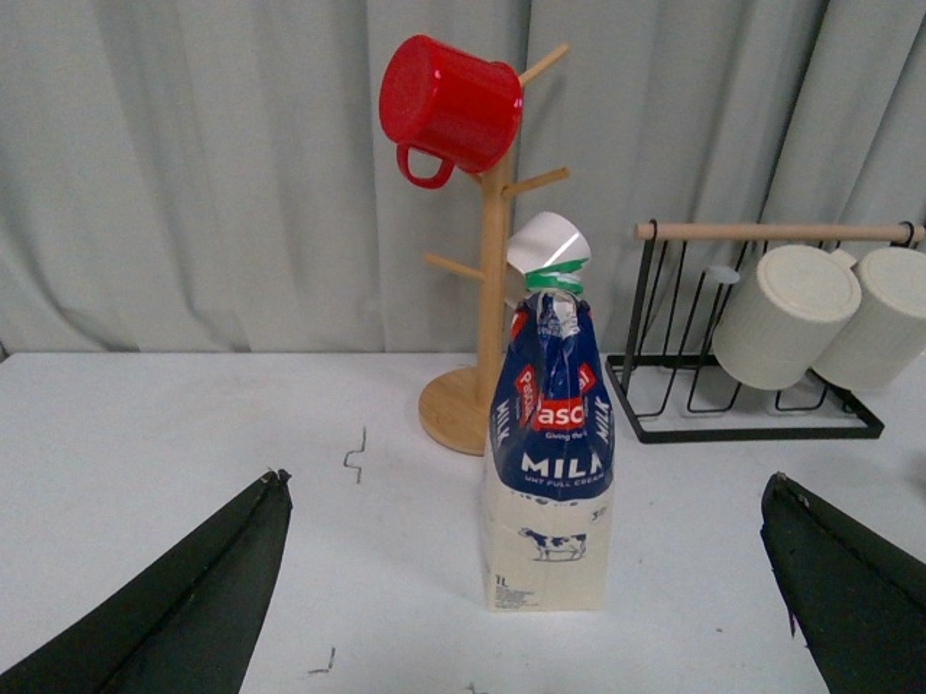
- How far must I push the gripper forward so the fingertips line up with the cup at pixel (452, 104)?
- Estimated 298 mm.
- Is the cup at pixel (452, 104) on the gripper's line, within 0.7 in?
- no
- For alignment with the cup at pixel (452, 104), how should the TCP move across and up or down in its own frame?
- Move 15 mm left and 27 mm up.
